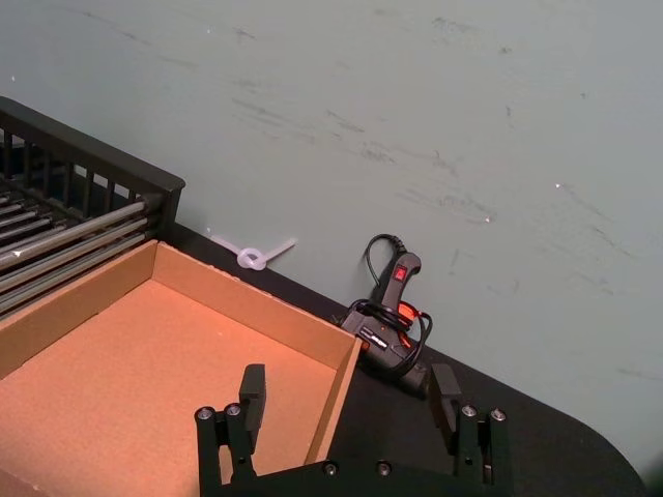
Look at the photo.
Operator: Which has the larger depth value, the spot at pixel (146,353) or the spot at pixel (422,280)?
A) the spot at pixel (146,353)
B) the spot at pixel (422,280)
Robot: B)
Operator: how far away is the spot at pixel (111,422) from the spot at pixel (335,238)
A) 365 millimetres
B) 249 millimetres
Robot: B)
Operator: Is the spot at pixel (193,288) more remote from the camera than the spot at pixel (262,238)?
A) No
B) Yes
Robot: A)
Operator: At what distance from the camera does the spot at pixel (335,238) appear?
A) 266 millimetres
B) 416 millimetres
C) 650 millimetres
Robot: B)
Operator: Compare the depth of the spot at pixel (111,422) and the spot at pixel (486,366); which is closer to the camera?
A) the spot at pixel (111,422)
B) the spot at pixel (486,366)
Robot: A)
